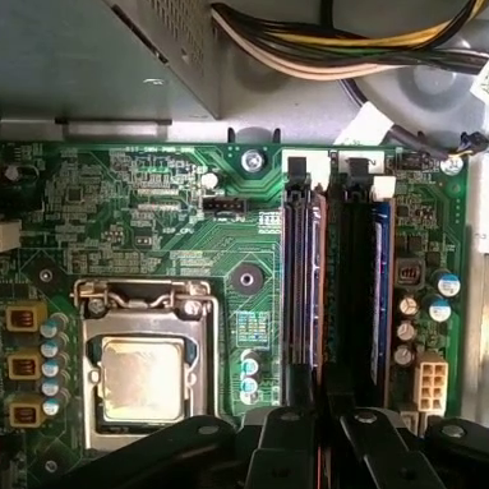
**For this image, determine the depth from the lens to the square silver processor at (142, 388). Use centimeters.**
about 18.6 centimeters

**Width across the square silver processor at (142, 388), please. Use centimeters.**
about 3.1 centimeters

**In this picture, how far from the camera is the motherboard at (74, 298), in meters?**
about 0.183 meters

